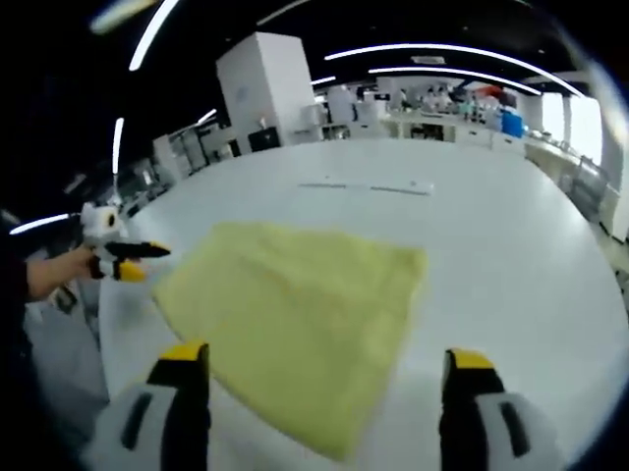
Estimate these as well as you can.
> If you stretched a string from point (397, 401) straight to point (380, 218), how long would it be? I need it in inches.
About 9.6 in.
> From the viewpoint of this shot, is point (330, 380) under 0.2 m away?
Yes
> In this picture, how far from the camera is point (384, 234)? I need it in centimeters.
Looks like 26.2 cm.
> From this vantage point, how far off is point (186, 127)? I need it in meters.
That's 4.010 m.
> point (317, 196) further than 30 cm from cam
Yes
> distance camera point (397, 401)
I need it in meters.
It's 0.105 m away.
